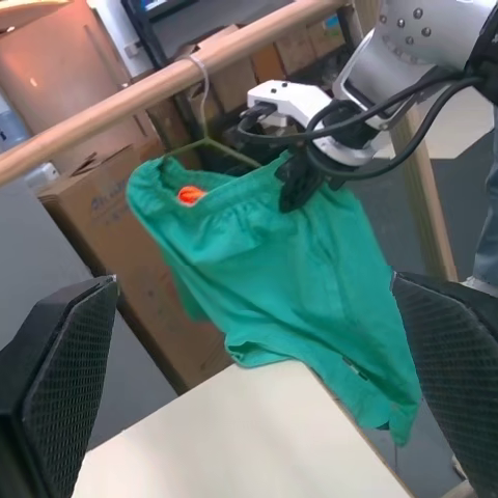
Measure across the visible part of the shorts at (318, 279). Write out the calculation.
True span ~ 20.8 cm
Edges: (222, 331), (379, 247)
Apparent span = sqrt((379 - 222)**2 + (331 - 247)**2) = 178 px
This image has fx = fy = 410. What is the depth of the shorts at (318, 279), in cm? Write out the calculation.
Depth = focal length * true span / apparent span = 410 * 20.8 / 178 = 47.9 cm
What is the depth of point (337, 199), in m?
0.41
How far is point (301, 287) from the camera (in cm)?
44.6
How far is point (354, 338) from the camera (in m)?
0.44
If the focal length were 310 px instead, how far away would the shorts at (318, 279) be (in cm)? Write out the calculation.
Depth = focal length * true span / apparent span = 310 * 20.8 / 178 = 36.2 cm
